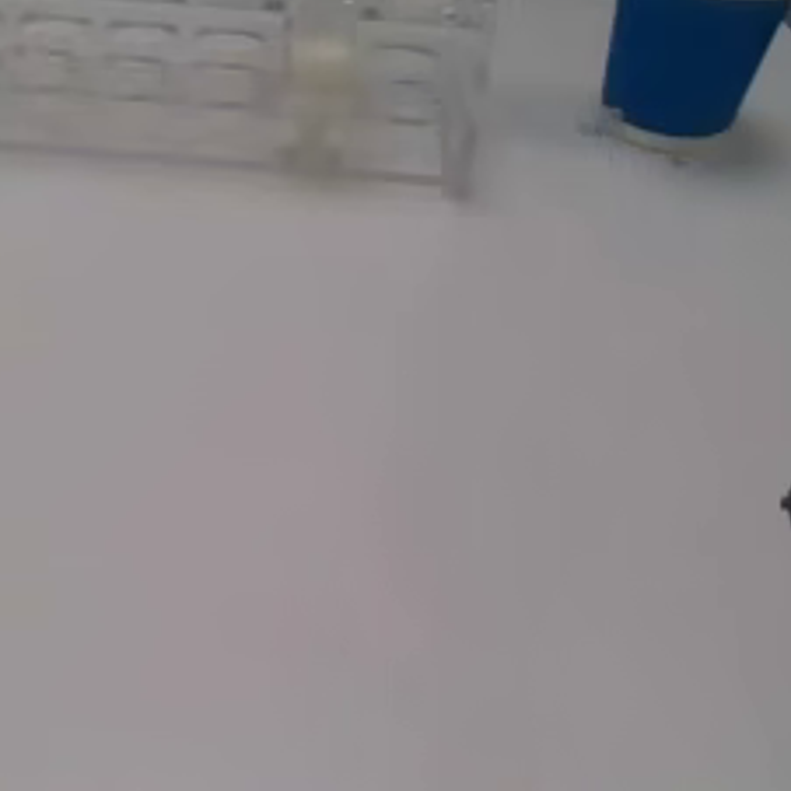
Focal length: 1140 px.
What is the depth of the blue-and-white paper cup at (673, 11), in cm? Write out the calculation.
Physical size ≈ 6.5 cm
Opposite edges: (616, 3), (779, 27)
Apparent size = √((779 − 616)² + (27 − 3)²) = 165 px
Distance from the camera = focal length × physical size ÷ apparent size = 1140 × 6.5 ÷ 165 = 44.9 cm
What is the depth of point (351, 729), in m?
0.267
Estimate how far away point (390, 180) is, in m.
0.455
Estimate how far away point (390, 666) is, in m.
0.281
